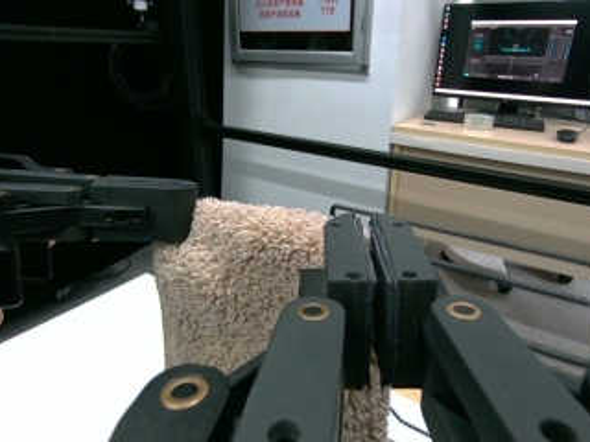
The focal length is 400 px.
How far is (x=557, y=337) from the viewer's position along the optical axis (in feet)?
4.742

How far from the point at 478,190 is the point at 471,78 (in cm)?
53.6

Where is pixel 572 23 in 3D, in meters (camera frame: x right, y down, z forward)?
(0.980, -0.702, 1.329)

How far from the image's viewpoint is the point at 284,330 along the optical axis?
6.5 centimetres

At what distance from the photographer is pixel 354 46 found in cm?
137.2

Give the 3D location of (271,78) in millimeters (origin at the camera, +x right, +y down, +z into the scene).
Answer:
(-90, -575, 1622)

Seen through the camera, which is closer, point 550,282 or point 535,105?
point 535,105

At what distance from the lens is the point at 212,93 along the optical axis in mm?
1536

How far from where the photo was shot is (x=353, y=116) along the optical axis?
147.2cm

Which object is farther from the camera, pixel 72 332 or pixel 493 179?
pixel 493 179

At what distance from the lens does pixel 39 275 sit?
0.199m

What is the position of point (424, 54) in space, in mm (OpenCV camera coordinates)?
(504, -646, 1509)

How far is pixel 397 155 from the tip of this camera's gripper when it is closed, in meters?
1.080

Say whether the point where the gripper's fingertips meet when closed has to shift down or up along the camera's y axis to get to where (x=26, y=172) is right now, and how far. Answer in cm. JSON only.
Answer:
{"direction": "up", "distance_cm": 2.8}

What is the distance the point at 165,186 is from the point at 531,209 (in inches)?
54.31

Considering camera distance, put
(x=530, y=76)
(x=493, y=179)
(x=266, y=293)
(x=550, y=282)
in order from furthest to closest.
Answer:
(x=550, y=282) > (x=530, y=76) > (x=493, y=179) > (x=266, y=293)

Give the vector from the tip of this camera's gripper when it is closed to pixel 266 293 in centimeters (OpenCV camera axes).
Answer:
(-2.9, 2.3, 5.4)

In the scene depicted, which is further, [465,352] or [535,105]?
[535,105]

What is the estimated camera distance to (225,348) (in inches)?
6.89

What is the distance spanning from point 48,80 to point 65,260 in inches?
28.51

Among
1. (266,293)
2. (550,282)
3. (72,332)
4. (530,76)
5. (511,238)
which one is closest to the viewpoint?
(266,293)

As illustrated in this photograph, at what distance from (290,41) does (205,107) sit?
1.339ft

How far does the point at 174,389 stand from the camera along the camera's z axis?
57mm

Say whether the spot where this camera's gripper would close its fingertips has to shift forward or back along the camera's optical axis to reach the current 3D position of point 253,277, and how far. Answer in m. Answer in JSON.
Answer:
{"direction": "forward", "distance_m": 0.055}

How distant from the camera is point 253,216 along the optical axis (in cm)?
16.9

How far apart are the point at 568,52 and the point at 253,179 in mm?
1361

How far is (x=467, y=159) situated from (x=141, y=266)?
1.556m
